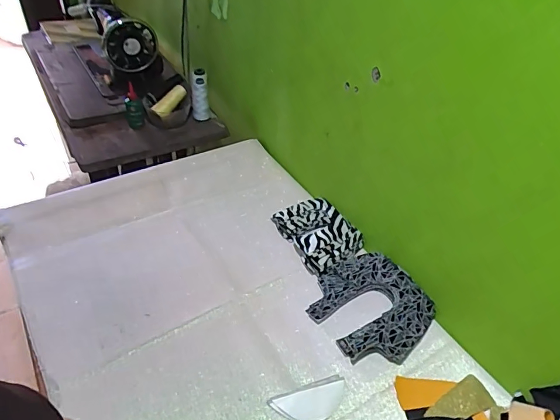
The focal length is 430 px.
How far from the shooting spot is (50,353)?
66.2cm

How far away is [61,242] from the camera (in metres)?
0.851

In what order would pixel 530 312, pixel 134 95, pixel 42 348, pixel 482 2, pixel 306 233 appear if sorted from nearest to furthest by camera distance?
pixel 482 2, pixel 530 312, pixel 42 348, pixel 306 233, pixel 134 95

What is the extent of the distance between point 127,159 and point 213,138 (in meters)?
0.239

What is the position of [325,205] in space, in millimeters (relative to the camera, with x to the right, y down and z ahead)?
(98, -11, 938)

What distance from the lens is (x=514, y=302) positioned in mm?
625

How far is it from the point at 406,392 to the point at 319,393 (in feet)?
0.444

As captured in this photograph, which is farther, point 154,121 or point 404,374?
point 154,121

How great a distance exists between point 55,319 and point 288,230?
452mm

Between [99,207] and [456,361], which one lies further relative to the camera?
[99,207]

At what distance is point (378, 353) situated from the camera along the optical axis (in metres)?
0.694

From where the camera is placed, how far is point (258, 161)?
3.536ft

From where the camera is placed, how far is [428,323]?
74.0 cm

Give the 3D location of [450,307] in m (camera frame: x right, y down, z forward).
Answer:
(0.295, 0.169, 0.743)

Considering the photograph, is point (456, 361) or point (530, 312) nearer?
point (530, 312)

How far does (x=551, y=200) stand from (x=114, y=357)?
2.180 ft

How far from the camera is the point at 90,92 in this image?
50.74 inches

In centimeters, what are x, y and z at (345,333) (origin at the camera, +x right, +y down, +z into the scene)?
(11.0, 20.7, 72.3)

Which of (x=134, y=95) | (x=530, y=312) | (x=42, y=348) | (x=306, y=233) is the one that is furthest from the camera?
(x=134, y=95)

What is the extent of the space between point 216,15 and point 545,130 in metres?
1.001

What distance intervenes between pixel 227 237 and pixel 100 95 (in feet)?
2.240

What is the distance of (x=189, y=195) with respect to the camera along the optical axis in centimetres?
96.0

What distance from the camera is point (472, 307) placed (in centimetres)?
69.9
